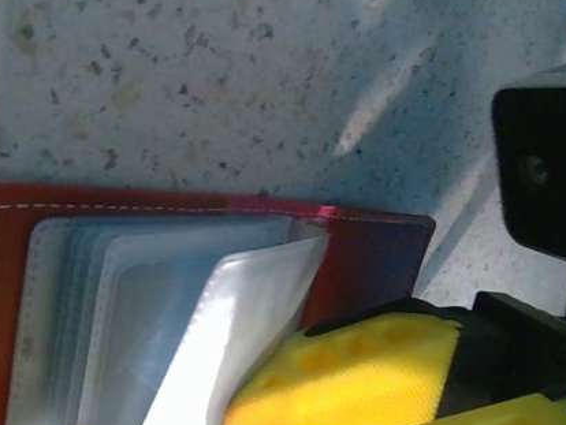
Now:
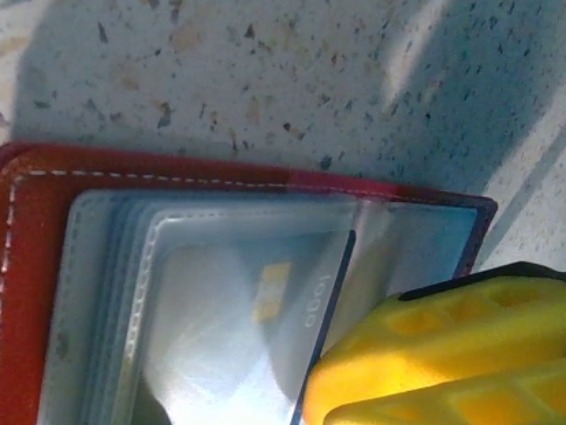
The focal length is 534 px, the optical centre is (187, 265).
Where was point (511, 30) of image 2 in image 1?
[435, 75]
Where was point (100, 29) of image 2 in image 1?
[52, 93]
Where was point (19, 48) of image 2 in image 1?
out of view
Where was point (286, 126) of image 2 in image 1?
[222, 165]
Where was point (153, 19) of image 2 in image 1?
[98, 84]
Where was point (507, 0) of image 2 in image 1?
[427, 51]
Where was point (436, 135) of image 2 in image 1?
[369, 168]
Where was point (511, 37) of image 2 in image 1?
[435, 81]
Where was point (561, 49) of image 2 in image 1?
[487, 90]
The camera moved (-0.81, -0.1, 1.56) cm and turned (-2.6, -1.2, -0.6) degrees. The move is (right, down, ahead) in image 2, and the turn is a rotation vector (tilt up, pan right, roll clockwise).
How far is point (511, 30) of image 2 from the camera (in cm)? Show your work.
Match in image 1: (435, 75)
Lens distortion: too large to triangulate
Depth by eye ≈ 14.8 cm
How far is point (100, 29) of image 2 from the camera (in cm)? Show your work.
Match in image 1: (52, 93)
Lens distortion: small
Without the rotation = (52, 93) rotated by (2.6, 1.2, 0.6) degrees = (64, 65)
Disparity in x = 64 − 100 = -36 px
Pixels from centre = 64 − 187 = -123 px
Depth = (focal length × move right − pixels from centre × move ahead) ÷ disparity = (534 × (-0.81) − (-123) × 1.56) ÷ (-36) = (-432.54 − (-191.88)) ÷ (-36) = -240.66 ÷ (-36) = 6.7 cm
